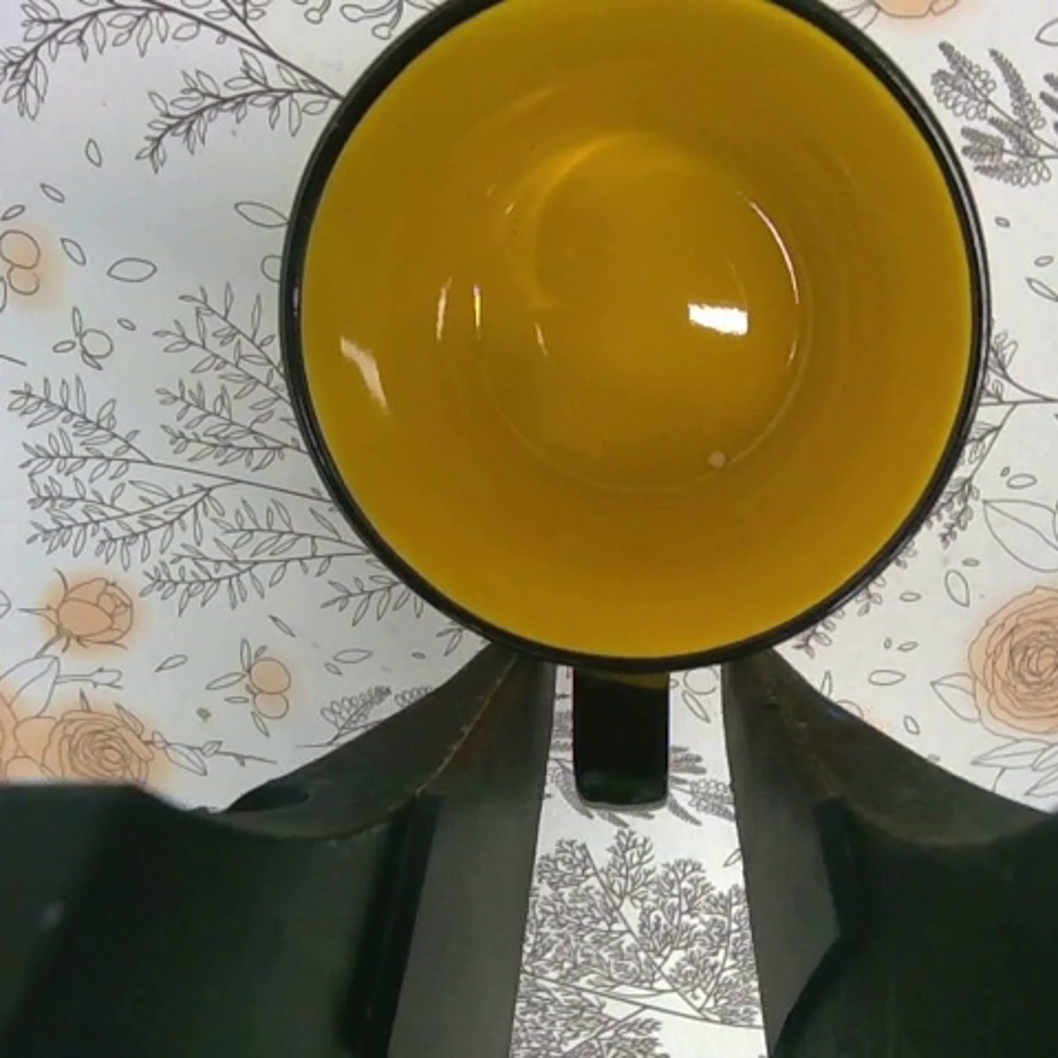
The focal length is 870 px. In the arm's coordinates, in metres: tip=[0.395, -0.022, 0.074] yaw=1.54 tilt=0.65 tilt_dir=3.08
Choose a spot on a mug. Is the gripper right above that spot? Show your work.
Mug: at (633, 303)
Spot straight below the gripper: (636, 641)
Error right in the image ≈ 0.000 m
Error up in the image ≈ 0.057 m
Image right, in the arm's axes = (cos(yaw), sin(yaw)) = (cos(1.54), sin(1.54)) = (0.031, 1.000)
Image up, in the arm's axes = (-sin(yaw), cos(yaw)) = (-1.000, 0.031)
Move = error right × image right + error up × image up = 0.000 × (0.031, 1.000) + 0.057 × (-1.000, 0.031) = (-0.057, 0.002) m
Target = tip + move = (0.395, -0.022) + (-0.057, 0.002) = (0.338, -0.020) m
Length of the move = √((-0.057)² + 0.002²) = 0.057 m
Lined up (within 0.02 m)? 0.057 ≥ 0.02, so no
